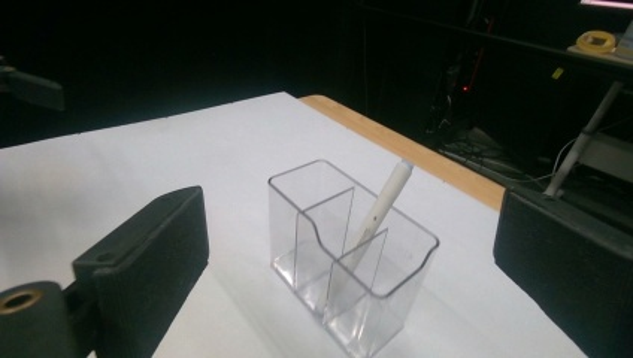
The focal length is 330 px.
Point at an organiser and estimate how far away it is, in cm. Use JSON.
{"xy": [357, 293], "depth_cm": 20.8}
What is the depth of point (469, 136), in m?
2.14
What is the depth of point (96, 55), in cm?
72.1
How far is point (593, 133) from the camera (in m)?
1.33
